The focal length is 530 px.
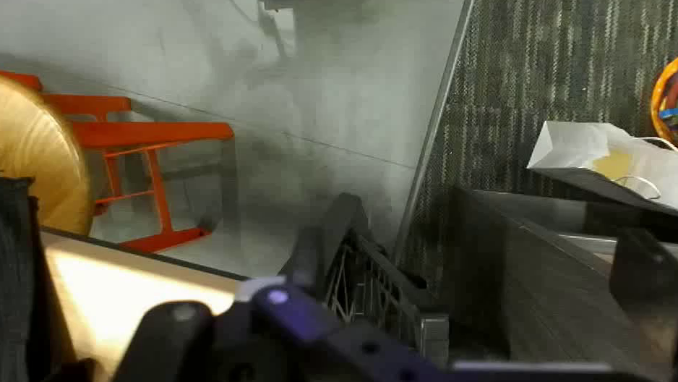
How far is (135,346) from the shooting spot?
99mm

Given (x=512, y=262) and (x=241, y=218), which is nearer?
(x=512, y=262)

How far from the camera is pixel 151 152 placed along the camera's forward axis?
1.313 meters

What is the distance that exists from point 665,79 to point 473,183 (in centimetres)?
55.8

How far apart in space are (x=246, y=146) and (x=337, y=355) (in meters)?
1.381

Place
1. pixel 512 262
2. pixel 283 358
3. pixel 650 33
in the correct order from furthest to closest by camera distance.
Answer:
pixel 650 33
pixel 512 262
pixel 283 358

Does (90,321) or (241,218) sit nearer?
(90,321)

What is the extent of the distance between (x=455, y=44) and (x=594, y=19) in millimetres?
364

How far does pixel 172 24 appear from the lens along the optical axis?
1.427 metres

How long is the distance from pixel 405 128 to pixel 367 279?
54.9cm

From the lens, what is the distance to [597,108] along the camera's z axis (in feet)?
4.475

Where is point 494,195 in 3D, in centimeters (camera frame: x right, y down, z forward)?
(37.9, 1.1, 127.1)

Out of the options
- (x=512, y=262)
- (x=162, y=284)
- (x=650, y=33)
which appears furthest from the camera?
(x=650, y=33)

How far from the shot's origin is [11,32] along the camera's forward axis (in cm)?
146.3

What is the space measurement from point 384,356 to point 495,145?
136.6cm

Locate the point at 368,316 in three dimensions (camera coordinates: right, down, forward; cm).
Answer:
(5.7, 23.5, 99.1)

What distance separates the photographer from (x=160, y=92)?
56.96 inches

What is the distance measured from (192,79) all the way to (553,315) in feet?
3.825

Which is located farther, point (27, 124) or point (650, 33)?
point (650, 33)

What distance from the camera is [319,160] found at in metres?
1.429

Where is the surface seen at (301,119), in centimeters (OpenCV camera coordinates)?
(-9.7, -19.2, 142.3)

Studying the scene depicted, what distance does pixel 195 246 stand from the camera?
1468mm

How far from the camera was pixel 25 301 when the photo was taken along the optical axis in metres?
0.403
